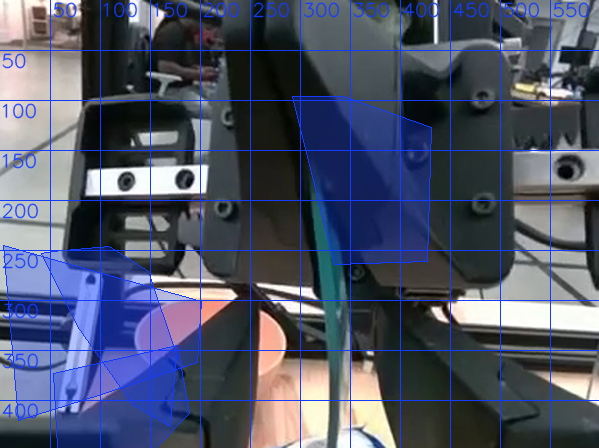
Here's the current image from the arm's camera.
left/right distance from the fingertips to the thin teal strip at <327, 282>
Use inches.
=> right by 0.1 in
